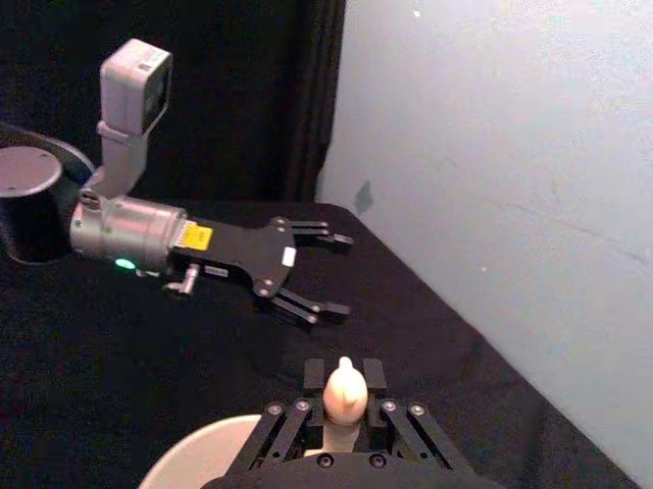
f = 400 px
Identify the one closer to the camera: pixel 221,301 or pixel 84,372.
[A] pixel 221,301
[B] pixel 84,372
[B] pixel 84,372
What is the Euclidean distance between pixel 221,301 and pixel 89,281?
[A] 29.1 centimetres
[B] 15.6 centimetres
[B] 15.6 centimetres
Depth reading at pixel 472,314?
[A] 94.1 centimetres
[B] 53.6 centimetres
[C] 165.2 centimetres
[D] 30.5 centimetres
[B] 53.6 centimetres
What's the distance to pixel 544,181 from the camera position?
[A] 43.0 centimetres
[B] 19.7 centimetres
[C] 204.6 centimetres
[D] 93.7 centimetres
[A] 43.0 centimetres
